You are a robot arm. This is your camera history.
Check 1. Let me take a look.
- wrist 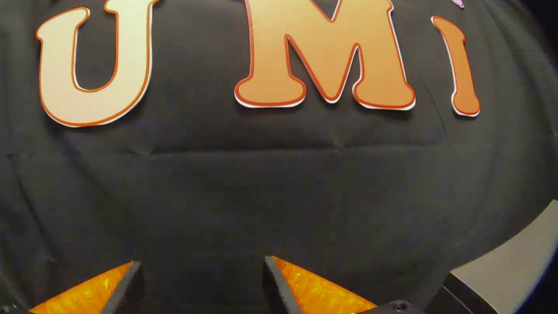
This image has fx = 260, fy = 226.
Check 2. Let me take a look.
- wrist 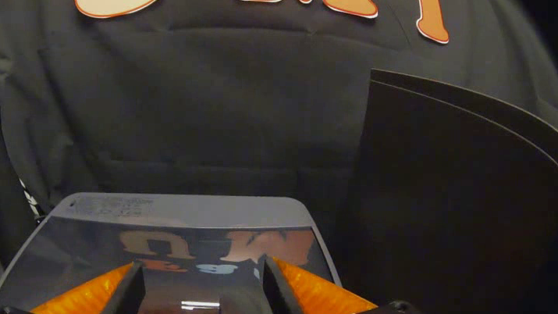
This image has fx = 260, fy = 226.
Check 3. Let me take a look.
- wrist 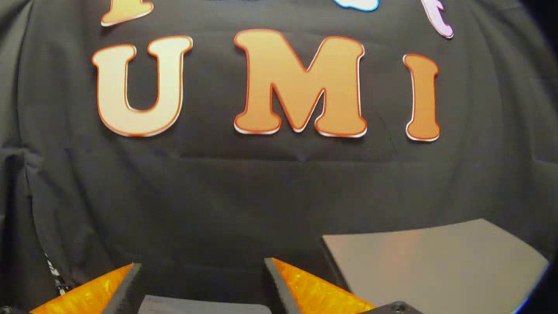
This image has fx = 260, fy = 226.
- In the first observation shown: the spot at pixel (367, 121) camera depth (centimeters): 46.5
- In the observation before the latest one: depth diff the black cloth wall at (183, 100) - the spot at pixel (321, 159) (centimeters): -12.9
